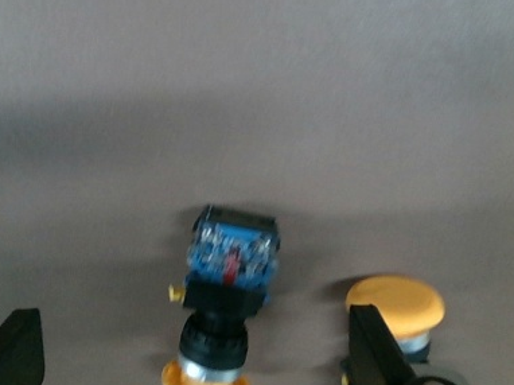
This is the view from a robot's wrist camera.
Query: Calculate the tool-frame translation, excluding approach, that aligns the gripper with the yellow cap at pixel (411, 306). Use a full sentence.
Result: The in-plane displacement from the gripper axis to the yellow cap at pixel (411, 306) amounts to 8.6 cm right and 2.0 cm down.
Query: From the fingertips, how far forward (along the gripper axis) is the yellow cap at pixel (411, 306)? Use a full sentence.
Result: The forward distance from the fingertips along the gripper's axis to the yellow cap at pixel (411, 306) is 4.7 cm.
